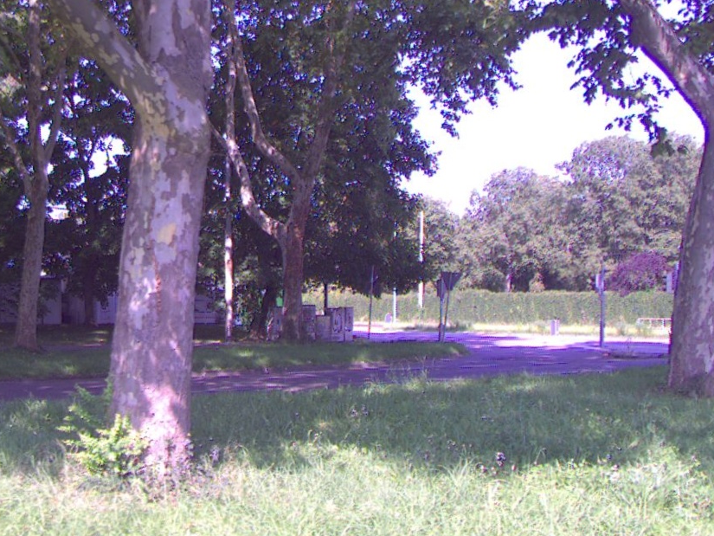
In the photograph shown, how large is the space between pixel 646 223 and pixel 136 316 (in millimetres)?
76244

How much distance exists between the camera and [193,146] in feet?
18.8

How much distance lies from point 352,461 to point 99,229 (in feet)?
97.2

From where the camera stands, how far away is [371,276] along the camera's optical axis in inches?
1496

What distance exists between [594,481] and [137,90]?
4.03 meters

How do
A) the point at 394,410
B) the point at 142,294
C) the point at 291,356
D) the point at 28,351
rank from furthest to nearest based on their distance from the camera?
the point at 291,356, the point at 28,351, the point at 394,410, the point at 142,294

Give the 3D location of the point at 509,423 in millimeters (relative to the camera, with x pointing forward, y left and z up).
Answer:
(8415, -1377, -1412)

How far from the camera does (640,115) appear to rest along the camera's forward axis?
1428 cm

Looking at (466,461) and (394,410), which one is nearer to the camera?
(466,461)

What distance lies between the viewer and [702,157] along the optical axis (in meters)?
13.0

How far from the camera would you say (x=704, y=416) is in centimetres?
986

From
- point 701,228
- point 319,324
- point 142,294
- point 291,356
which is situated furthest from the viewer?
point 319,324

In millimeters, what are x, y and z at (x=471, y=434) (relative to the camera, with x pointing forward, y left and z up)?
(7804, -959, -1404)

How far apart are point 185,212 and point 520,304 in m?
75.4

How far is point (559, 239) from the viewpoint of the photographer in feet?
277

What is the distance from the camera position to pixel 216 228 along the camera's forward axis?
3451cm

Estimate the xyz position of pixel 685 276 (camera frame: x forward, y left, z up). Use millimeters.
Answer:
(13478, -4541, -145)

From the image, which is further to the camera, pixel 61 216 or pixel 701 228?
pixel 61 216

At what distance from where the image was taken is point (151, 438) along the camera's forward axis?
5729 millimetres

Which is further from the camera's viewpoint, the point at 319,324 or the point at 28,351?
the point at 319,324

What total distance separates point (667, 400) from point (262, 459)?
6.38 m

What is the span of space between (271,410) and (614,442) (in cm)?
339

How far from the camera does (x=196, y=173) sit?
5.90 metres
